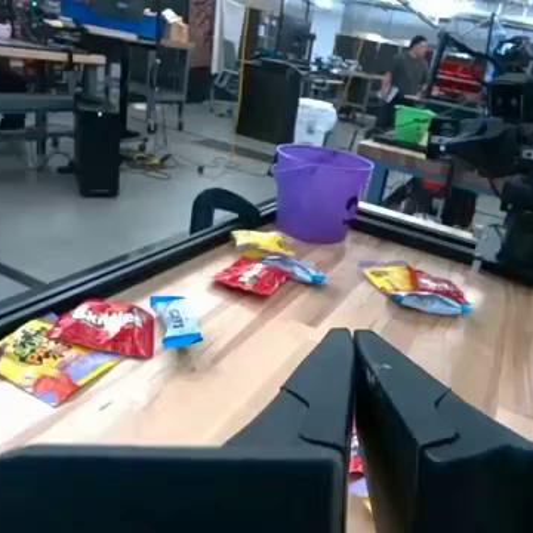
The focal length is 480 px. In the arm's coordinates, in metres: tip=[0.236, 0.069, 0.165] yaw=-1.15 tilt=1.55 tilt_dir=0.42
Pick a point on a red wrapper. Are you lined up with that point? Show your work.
Red wrapper: at (107, 326)
Spot straight below the gripper: below the image
Offset right in the image ≈ -0.158 m
Offset up in the image ≈ 0.254 m
Image right, in the arm's axes = (cos(yaw), sin(yaw)) = (cos(-1.15), sin(-1.15)) = (0.408, -0.913)
Image up, in the arm's axes = (-sin(yaw), cos(yaw)) = (0.913, 0.408)
Move = offset right × image right + offset up × image up = -0.158 × (0.408, -0.913) + 0.254 × (0.913, 0.408) = (0.167, 0.248) m
Goal = tip + move = (0.236, 0.069) + (0.167, 0.248) = (0.403, 0.317) m
Distance to move = √(0.167² + 0.248²) = 0.299 m
Lined up (within 0.02 m)? 0.299 ≥ 0.02, so no
